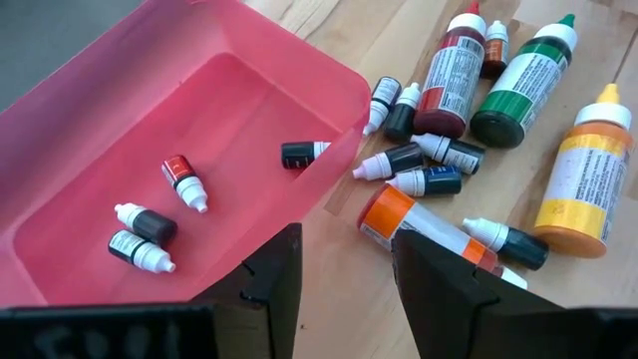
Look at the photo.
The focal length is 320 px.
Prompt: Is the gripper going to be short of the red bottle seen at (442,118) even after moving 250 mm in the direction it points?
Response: nope

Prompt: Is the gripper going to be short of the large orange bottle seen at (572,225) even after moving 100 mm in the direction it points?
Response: nope

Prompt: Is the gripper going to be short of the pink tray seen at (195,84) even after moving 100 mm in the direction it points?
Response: yep

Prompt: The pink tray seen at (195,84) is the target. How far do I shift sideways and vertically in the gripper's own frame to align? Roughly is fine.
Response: Go 12 cm to the left and 4 cm up.

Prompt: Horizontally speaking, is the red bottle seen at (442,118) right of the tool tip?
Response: yep

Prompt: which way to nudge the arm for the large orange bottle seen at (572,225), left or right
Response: Right, judging by the image.

